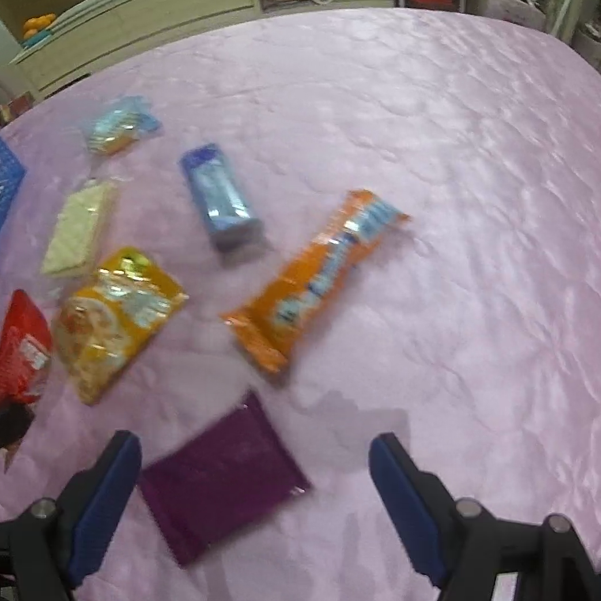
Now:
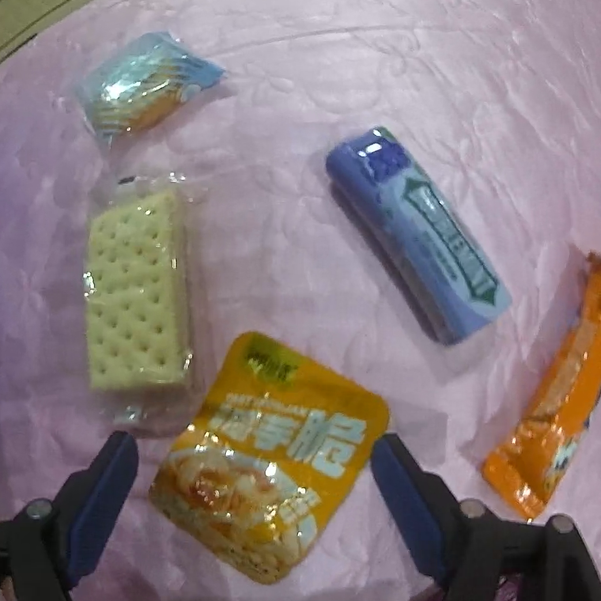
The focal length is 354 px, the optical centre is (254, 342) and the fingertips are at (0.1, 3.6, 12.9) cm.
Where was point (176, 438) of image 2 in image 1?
[73, 297]
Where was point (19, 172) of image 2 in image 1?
[42, 172]
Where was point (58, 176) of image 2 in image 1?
[63, 176]
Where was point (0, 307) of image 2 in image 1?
[11, 245]
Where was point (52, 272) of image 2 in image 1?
[46, 227]
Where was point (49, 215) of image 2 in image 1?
[52, 197]
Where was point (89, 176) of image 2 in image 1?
[78, 177]
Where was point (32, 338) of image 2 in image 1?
[23, 259]
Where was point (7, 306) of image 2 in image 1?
[14, 243]
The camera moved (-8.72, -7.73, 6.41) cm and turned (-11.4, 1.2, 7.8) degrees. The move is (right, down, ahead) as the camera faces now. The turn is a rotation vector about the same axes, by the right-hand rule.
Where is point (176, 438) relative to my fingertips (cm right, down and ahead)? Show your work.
In image 1: (73, 297)
Lens distortion: noticeable, but triangulation still works here
Without the rotation = (73, 297) rotated by (11.4, -1.2, -7.8) degrees = (46, 249)
Disparity in y = 249 - 438 = -189 px
Pixels from centre = 249 - 342 = -93 px
Depth = (focal length * move down - pixels from centre * move ahead) / disparity = (354 * (-7.73) - (-93) * 6.41) / (-189) = (-2736.42 - (-596.13)) / (-189) = -2140.29 / (-189) = 11.3 cm
Right of the camera: about -2.6 cm
Down from the camera: about 3.2 cm
From the fingertips = (right, down, depth) - fingertips = (-2.6, 3.2, 11.3) - (0.1, 3.6, 12.9) = (-2.7, -0.4, -1.6) cm
Between the fingers? maybe
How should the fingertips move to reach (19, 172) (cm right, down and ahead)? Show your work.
In image 1: (42, 172)
Lens distortion: too large to triangulate
Estimated depth: about 15.5 cm
Right of the camera: about -13.8 cm
Down from the camera: about -9.9 cm
From the fingertips = (right, down, depth) - fingertips = (-13.8, -9.9, 15.5) - (0.1, 3.6, 12.9) = (-13.9, -13.5, 2.6) cm
Between the fingers? no
